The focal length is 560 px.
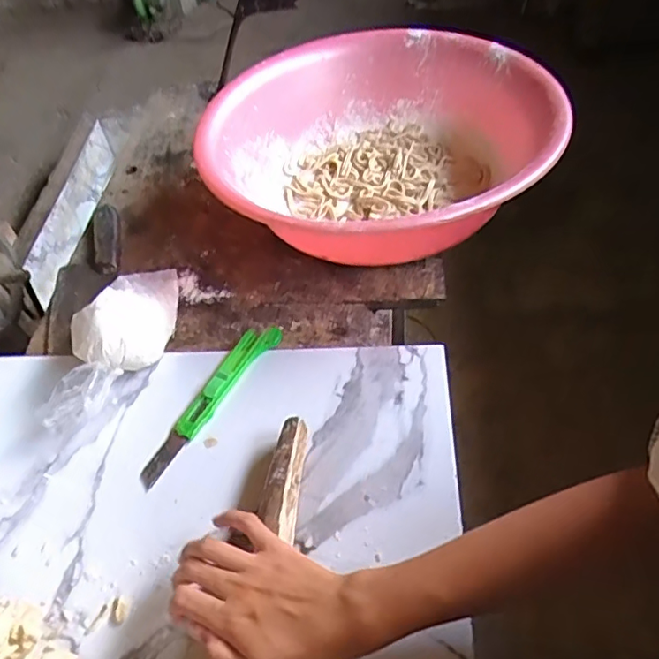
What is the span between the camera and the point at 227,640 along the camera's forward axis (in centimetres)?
35.9

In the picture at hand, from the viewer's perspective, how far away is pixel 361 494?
472mm

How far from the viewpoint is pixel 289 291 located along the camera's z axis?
0.632 m

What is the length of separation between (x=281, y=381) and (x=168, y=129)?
55.4cm

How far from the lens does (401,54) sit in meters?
0.785

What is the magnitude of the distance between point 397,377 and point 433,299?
0.393 ft

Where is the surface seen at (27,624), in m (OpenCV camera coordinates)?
(-0.228, 0.222, 0.425)

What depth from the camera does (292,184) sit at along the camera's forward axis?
75.7cm

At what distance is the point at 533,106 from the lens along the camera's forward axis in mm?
704

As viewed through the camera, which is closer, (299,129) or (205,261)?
(205,261)

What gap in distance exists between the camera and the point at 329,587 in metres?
0.375

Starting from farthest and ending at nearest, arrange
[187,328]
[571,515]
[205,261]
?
1. [205,261]
2. [187,328]
3. [571,515]

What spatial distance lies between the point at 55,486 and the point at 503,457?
1.407m

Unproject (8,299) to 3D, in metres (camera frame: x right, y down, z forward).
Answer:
(-0.590, -0.056, 1.036)

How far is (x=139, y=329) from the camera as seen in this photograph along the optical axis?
556mm

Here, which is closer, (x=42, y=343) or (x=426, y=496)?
(x=426, y=496)

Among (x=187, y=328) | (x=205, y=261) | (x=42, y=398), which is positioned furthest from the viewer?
(x=205, y=261)

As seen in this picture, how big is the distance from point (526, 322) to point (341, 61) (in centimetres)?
118.7

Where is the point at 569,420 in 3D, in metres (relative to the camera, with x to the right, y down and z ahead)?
(0.713, 0.272, 1.677)

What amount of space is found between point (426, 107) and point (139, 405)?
0.552m

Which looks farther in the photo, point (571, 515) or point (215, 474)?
point (215, 474)

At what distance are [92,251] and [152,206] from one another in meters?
0.106

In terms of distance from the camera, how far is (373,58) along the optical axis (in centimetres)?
76.8
